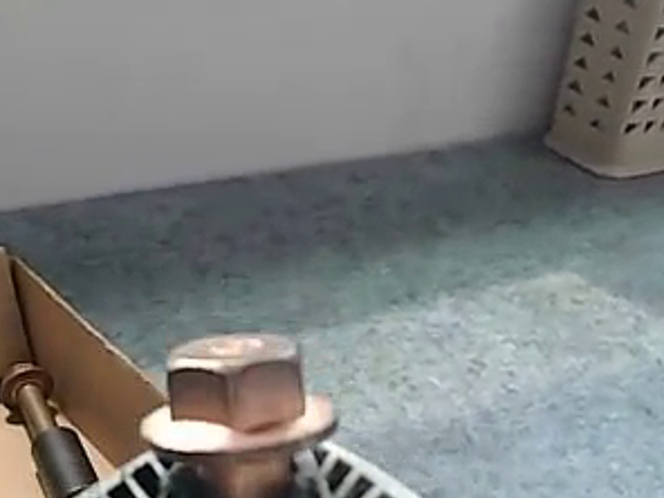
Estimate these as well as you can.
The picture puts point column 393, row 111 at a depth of 25.2 in.
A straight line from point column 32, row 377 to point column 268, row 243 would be 7.1 in long.
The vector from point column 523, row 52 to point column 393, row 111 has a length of 4.0 in.
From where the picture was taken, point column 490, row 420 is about 16.8 in away.
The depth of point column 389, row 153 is 25.8 in.
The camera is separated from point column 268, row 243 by 21.0 in.
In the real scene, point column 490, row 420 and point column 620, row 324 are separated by 4.7 in, point to point.
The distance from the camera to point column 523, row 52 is 26.6 in.
